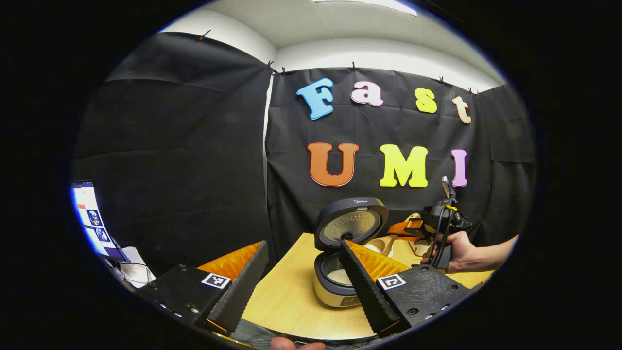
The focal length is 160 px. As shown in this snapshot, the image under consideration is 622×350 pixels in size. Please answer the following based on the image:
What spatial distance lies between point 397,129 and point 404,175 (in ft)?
1.100

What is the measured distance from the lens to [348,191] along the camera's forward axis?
3.061 feet

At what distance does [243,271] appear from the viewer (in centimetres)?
8.0

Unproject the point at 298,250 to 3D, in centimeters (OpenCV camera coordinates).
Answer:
(-6.7, 41.3, 69.5)

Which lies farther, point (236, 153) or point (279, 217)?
point (279, 217)

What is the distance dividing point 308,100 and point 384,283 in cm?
109.7

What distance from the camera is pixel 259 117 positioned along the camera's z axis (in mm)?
903

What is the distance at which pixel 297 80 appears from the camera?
93.6cm

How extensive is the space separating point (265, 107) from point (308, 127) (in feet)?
1.126

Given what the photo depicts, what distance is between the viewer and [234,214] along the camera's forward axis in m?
0.789

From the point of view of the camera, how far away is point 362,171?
915mm

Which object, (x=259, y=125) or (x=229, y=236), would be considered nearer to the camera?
(x=229, y=236)

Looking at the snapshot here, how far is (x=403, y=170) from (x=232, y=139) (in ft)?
3.359

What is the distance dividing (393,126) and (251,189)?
1.002 m

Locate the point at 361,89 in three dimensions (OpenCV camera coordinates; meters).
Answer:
(0.336, -0.669, 0.854)

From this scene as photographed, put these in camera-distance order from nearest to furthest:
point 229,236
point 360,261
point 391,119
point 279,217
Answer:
point 360,261, point 229,236, point 391,119, point 279,217

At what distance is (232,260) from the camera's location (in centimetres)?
9.3

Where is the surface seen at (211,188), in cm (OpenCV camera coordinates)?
(-50.4, 6.4, 66.2)

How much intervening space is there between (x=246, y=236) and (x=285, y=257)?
15.14 inches

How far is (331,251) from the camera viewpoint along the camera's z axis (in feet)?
1.544

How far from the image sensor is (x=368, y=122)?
2.903ft

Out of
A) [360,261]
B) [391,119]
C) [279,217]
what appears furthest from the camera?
[279,217]

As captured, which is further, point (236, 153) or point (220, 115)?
point (236, 153)
